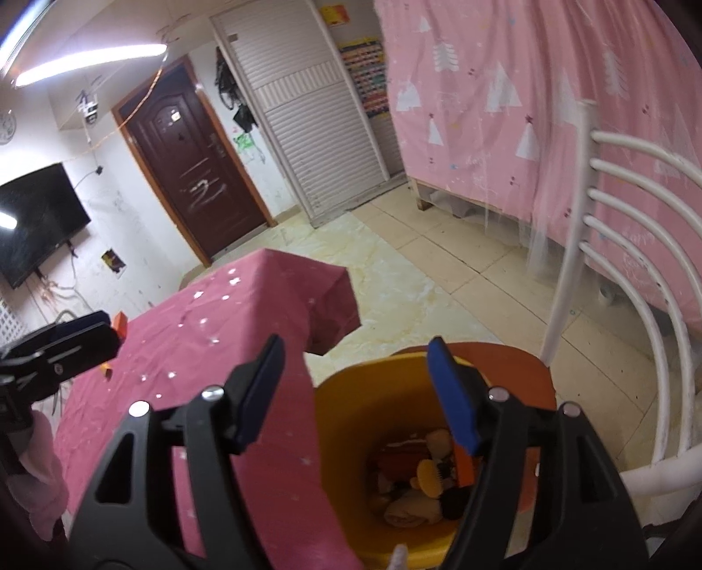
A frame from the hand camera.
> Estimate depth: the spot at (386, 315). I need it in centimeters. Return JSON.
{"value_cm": 122.2}
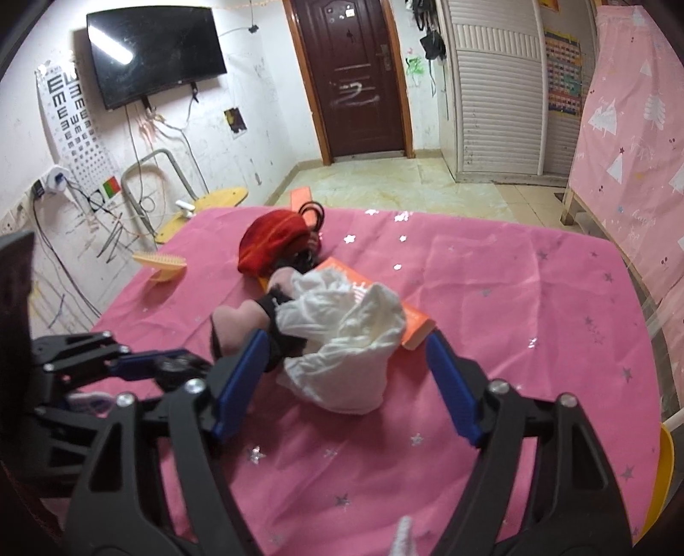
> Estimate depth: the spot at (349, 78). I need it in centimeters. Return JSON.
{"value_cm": 193.2}
